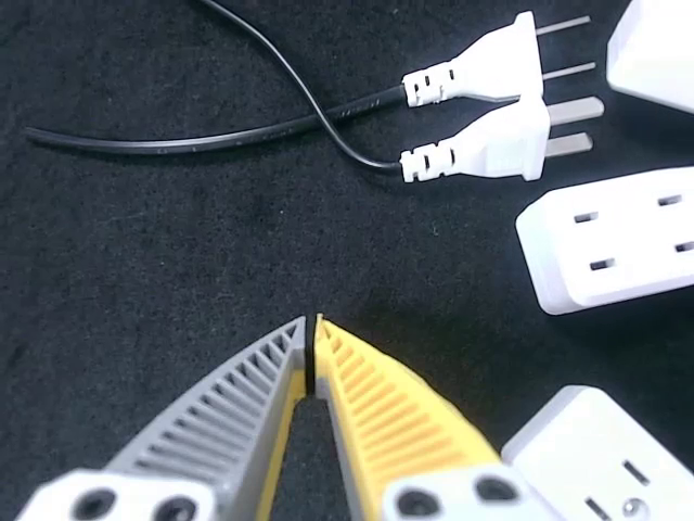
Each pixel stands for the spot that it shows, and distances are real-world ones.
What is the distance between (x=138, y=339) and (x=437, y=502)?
109 mm

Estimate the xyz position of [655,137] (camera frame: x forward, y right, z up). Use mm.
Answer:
(145, 94, 34)

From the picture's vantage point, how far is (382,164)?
14.8 cm

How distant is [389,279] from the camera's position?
0.14 meters

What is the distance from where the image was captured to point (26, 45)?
0.566 ft

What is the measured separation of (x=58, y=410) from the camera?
14.9 cm

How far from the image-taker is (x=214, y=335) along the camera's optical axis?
14.8cm

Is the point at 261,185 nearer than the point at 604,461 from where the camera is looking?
No

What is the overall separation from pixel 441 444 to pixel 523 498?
16 millimetres

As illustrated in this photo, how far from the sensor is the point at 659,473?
0.11 m

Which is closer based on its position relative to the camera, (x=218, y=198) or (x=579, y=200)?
(x=579, y=200)

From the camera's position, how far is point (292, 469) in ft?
0.46

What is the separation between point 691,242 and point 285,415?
10.2 cm

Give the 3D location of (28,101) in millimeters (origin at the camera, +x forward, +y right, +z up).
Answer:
(169, -105, 52)

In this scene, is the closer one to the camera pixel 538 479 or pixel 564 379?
pixel 538 479

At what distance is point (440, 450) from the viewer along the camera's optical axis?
83mm

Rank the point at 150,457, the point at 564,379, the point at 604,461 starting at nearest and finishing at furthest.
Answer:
1. the point at 150,457
2. the point at 604,461
3. the point at 564,379

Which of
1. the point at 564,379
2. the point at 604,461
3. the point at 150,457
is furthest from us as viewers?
the point at 564,379

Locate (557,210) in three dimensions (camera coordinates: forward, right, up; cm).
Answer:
(12.0, 5.4, 1.1)

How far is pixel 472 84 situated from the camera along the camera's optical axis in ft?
0.47

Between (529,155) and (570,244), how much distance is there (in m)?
0.03

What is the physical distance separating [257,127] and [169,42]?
44 mm

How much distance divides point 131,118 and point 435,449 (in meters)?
0.14
